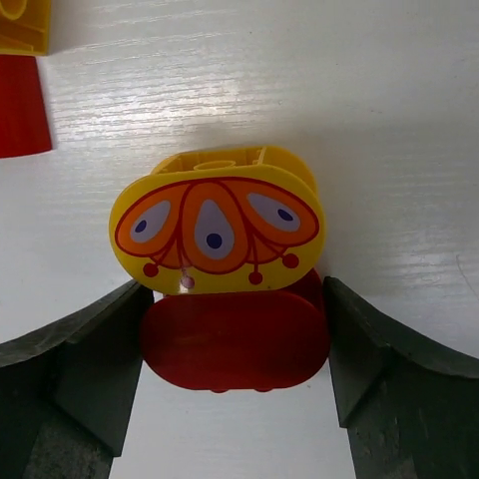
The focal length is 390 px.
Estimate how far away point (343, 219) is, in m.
0.140
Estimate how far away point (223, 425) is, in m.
0.183
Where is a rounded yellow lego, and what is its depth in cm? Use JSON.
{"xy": [224, 220], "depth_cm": 10.9}
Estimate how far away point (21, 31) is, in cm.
11.6
